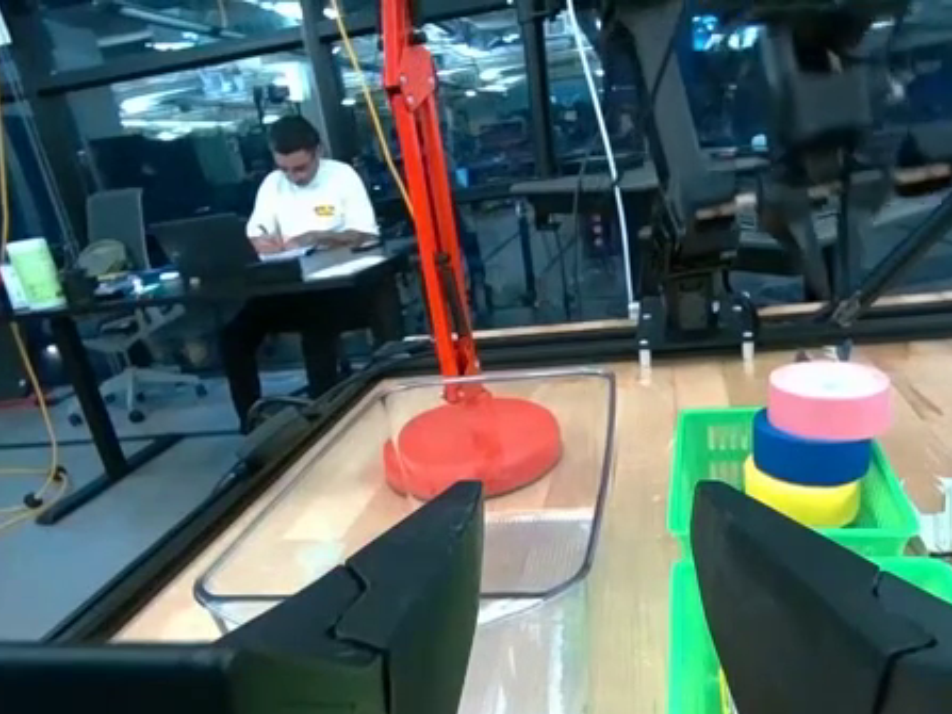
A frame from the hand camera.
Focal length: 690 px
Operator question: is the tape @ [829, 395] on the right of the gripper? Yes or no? yes
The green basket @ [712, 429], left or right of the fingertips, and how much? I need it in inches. right by 4.6 inches
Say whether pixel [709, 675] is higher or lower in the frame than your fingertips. lower
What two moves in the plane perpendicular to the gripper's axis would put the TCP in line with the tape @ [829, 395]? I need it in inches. right by 6.0 inches, down by 2.8 inches
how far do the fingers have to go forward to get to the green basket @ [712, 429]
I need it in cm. 33.6 centimeters
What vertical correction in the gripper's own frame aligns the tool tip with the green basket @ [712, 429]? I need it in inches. down by 5.1 inches
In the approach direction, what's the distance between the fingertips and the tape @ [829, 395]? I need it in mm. 245 millimeters
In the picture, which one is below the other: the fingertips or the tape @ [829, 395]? the fingertips
